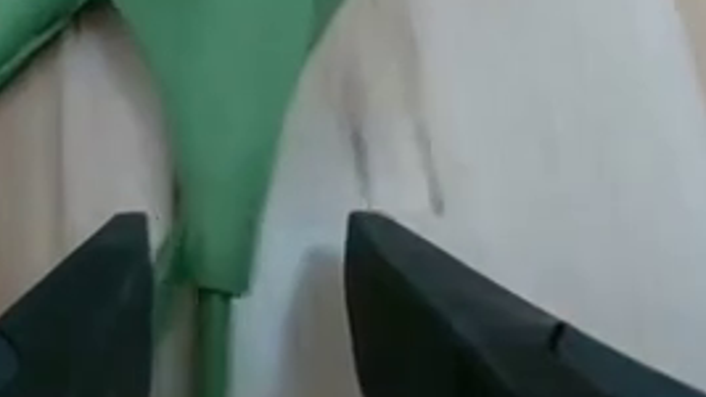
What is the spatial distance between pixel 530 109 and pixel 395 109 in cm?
2.0

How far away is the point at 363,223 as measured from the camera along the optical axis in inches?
4.09

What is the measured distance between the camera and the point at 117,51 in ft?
0.396

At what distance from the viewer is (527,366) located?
72 mm

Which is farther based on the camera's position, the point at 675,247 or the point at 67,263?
the point at 675,247

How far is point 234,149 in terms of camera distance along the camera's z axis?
113 mm

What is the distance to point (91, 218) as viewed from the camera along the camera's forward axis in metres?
0.114

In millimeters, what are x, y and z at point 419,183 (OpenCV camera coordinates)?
(9, -2, 127)

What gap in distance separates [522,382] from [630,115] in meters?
0.078

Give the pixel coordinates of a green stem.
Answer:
[210,395]

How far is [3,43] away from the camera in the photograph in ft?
0.366

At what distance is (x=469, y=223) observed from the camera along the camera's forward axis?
127mm

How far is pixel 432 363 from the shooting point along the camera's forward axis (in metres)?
0.083

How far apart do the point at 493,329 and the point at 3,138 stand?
2.84 inches

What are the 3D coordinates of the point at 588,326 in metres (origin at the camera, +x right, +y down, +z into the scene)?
(0.031, 0.017, 0.127)

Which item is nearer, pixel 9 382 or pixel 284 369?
pixel 9 382

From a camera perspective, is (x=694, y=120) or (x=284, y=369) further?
(x=694, y=120)
